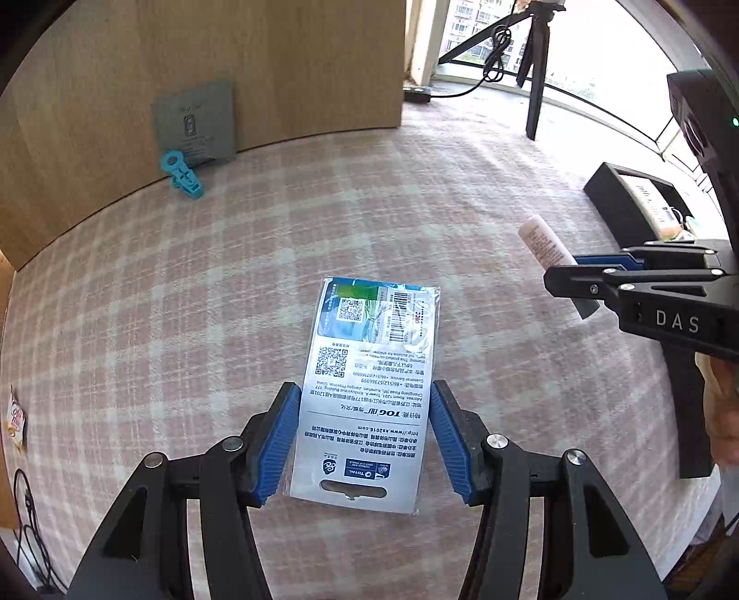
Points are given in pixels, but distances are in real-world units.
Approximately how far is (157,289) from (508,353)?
219mm

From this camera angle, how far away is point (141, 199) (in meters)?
0.177

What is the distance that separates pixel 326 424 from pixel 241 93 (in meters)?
0.258

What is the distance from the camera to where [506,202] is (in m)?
0.189

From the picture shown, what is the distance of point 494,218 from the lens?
181 millimetres

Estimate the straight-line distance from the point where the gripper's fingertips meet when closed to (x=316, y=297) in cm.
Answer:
5.5

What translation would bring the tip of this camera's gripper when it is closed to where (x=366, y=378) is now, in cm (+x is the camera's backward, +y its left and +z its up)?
(3.1, 0.0, 1.1)

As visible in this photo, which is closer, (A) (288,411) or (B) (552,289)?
(A) (288,411)

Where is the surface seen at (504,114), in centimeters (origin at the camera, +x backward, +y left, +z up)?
(-25.1, -16.7, 24.0)

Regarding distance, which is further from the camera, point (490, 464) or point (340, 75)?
point (340, 75)

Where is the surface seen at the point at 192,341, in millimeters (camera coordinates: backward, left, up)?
(-138, 98, -16)

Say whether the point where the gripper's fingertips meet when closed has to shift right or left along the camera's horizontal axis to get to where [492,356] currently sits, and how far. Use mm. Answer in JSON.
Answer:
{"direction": "right", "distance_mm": 70}

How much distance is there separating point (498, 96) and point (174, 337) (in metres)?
0.450

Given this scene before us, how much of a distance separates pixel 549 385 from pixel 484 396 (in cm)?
4.7

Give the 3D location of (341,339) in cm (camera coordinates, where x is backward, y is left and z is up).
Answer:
(-10.5, 0.9, -1.0)

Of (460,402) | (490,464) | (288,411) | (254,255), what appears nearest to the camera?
(490,464)

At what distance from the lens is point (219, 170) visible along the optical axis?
0.187m

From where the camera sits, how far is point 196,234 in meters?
0.164

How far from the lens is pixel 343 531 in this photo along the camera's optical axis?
0.355 feet

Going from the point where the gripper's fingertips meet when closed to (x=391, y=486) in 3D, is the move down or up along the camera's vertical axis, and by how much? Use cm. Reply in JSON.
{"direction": "down", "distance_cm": 2.5}

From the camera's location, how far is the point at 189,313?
5.66 inches

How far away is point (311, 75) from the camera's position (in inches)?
6.96

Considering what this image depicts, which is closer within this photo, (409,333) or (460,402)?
(409,333)

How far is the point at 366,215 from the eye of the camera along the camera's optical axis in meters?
0.174

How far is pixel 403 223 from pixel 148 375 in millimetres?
185

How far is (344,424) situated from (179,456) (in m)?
0.103

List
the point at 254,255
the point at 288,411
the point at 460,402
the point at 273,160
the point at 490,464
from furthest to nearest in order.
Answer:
the point at 273,160 > the point at 254,255 > the point at 460,402 > the point at 288,411 > the point at 490,464
